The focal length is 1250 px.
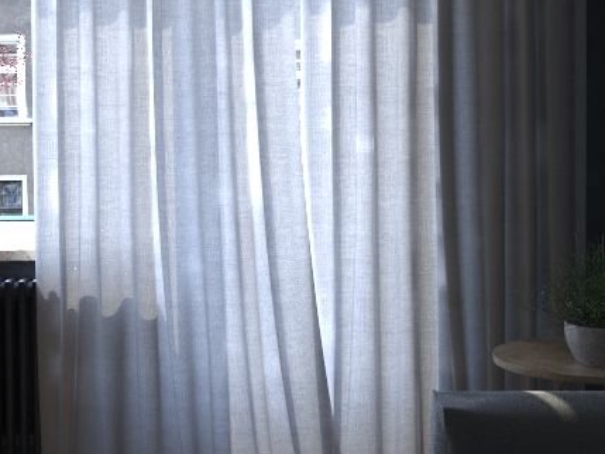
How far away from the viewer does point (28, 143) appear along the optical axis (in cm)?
448

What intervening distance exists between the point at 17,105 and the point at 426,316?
164cm

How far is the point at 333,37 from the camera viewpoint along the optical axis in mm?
4057

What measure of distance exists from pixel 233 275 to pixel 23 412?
2.76 ft

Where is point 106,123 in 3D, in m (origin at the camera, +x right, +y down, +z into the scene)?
(-0.64, -0.34, 4.06)

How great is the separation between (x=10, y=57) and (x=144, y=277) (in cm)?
101

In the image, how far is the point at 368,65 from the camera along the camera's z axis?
13.5 feet

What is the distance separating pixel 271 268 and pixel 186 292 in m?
0.29

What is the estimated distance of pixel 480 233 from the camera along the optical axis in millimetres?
4186

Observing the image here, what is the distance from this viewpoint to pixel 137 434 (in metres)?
4.19

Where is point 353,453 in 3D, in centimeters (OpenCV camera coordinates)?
(17, 75, 424)

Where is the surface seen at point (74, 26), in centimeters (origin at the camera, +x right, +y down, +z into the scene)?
(-75, -66, 402)

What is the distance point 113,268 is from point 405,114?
1.09 metres

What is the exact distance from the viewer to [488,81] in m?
4.10

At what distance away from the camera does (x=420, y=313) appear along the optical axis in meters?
4.16

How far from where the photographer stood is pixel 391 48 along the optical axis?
13.4ft

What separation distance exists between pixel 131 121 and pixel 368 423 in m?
1.27

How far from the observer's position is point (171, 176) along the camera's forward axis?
4.07 m
